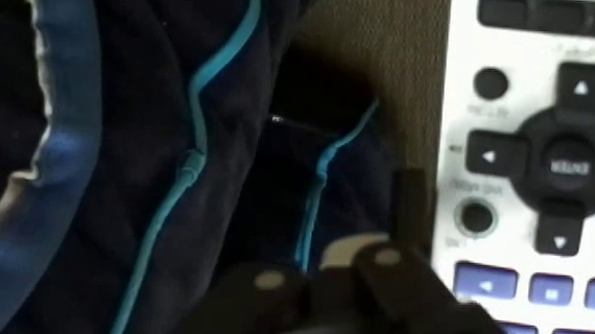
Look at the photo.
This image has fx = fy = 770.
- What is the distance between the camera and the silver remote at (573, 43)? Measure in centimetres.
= 12.3
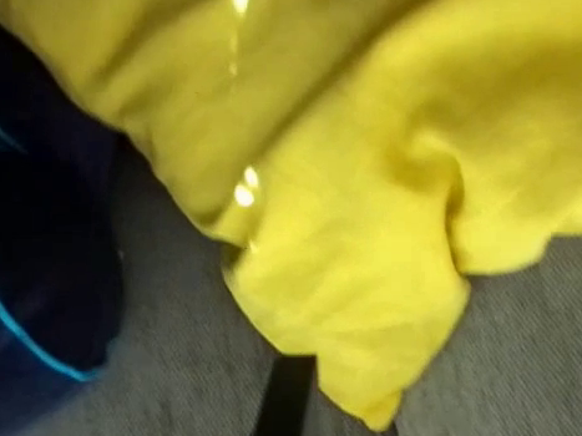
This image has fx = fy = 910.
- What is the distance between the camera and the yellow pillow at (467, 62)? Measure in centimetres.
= 42.5
